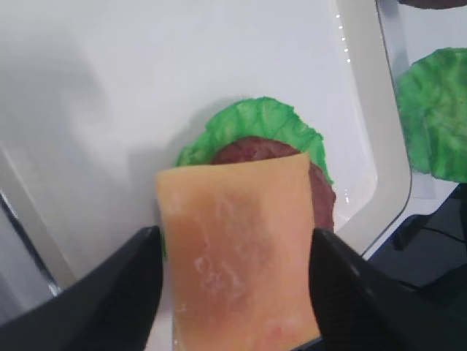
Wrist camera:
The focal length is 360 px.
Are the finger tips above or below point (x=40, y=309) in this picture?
In the picture, the finger tips are above point (x=40, y=309).

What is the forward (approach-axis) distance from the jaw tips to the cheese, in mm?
23mm more.

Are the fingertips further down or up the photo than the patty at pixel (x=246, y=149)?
The fingertips are further down in the photo.

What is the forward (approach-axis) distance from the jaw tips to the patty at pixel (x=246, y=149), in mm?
51mm more.

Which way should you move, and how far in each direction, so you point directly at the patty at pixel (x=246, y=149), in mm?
You'd go 5mm right and 15mm up.

